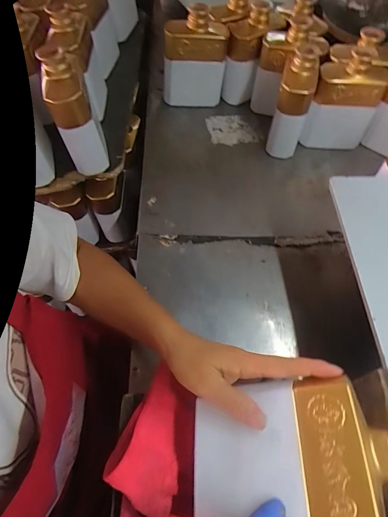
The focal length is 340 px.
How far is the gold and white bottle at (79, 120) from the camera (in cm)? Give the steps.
Edges: (52, 54), (94, 175)
Real size ≈ 19.8 cm
Size in pixels = √((94 − 52)² + (175 − 54)²) = 128 px
Depth = focal length × real size ÷ size in pixels = 340 × 19.8 ÷ 128 = 52.6 cm
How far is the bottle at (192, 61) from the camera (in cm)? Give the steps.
Edges: (197, 3), (195, 107)
Real size ≈ 21.0 cm
Size in pixels = √((197 − 195)² + (107 − 3)²) = 104 px
Depth = focal length × real size ÷ size in pixels = 340 × 21.0 ÷ 104 = 68.7 cm
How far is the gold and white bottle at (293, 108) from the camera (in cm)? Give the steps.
Edges: (309, 43), (279, 159)
Real size ≈ 21.1 cm
Size in pixels = √((309 − 279)² + (159 − 43)²) = 120 px
Depth = focal length × real size ÷ size in pixels = 340 × 21.1 ÷ 120 = 59.8 cm
